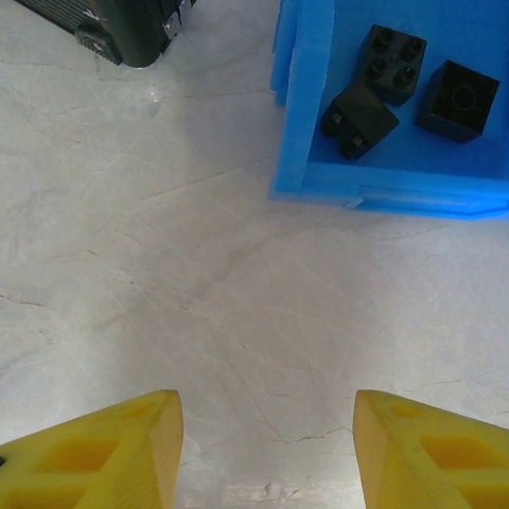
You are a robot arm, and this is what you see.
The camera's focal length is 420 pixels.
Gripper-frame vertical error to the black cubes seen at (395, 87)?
56 mm up

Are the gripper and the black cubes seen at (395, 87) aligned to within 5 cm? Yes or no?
No

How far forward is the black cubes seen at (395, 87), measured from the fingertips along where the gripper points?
174 mm

